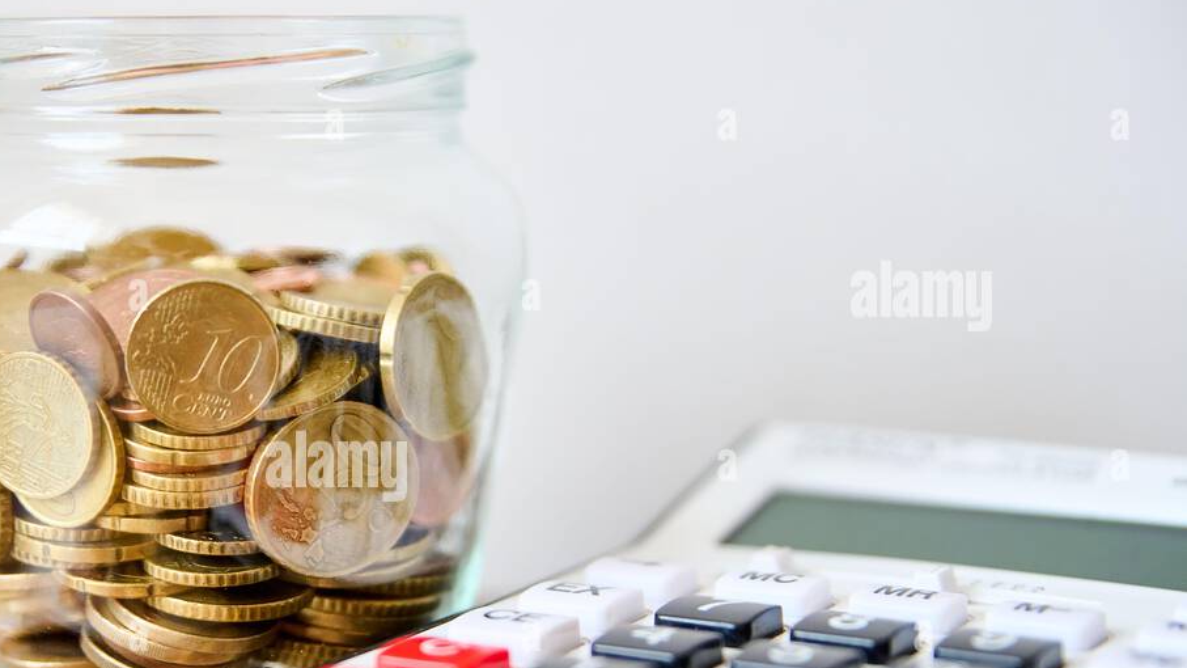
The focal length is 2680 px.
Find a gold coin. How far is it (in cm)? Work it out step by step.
Pixel: (185, 628)
Endpoints: (88, 609), (268, 643)
Apparent size = sqrt((268 - 88)**2 + (643 - 609)**2) = 183 px
True size ~ 2.4 cm
Distance = focal length * true size / apparent size = 2680 * 2.4 / 183 = 35.1 cm
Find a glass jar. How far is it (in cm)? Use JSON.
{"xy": [200, 350], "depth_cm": 34.7}
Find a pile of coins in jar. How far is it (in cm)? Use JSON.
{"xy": [199, 463], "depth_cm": 34.7}
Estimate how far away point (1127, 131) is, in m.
0.450
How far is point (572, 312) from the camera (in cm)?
47.7
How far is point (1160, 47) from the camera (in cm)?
44.7
